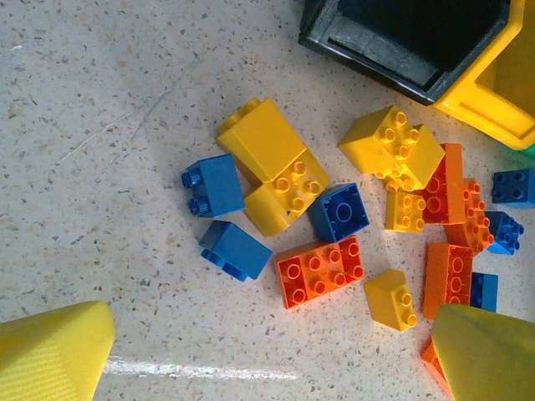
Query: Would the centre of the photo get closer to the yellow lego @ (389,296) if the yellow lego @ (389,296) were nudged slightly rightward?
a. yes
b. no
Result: b
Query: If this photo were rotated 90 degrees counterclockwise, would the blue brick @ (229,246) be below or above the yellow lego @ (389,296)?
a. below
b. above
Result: a
